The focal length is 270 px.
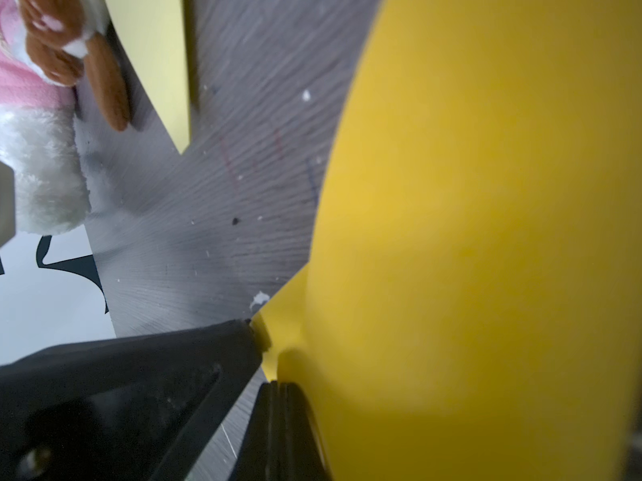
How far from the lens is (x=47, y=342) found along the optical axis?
1.424 ft

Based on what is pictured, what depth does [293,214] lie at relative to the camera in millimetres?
77

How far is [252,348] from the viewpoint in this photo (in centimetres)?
9.0

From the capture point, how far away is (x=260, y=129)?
0.257 ft

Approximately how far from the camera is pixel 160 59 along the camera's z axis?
9.2 cm

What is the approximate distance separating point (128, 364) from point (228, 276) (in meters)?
0.049

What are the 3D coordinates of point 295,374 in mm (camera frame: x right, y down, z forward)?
(-9, 41, 87)

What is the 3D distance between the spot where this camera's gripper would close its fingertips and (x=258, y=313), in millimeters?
28

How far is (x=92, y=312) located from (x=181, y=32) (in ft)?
2.018

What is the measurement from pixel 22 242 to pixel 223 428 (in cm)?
56.1

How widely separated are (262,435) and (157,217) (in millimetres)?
142

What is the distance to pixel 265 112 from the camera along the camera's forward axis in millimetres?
75

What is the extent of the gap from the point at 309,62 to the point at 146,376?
0.089 meters

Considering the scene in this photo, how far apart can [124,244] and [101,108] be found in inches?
5.36

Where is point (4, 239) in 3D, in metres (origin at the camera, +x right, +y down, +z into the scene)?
(-0.112, 0.000, 0.080)

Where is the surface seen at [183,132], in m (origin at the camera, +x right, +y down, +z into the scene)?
(-0.053, -0.038, 0.096)

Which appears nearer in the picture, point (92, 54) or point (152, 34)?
point (152, 34)

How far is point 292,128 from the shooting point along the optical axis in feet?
0.231

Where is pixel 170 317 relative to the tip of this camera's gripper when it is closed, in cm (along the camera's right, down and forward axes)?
(-10.0, 0.3, 9.4)

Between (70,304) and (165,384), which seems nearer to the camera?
(165,384)

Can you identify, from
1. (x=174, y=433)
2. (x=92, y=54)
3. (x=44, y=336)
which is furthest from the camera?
(x=44, y=336)

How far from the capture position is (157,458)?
7.2 cm

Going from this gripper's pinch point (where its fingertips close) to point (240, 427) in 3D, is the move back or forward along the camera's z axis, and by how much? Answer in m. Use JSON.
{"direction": "forward", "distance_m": 0.046}

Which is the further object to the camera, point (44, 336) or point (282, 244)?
point (44, 336)

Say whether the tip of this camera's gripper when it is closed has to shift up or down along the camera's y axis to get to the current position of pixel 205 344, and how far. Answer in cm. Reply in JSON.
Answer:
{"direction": "up", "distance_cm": 2.0}

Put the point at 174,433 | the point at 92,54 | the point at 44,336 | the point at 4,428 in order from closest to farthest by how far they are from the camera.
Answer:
the point at 4,428 < the point at 174,433 < the point at 92,54 < the point at 44,336

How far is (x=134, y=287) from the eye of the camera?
25.1 centimetres
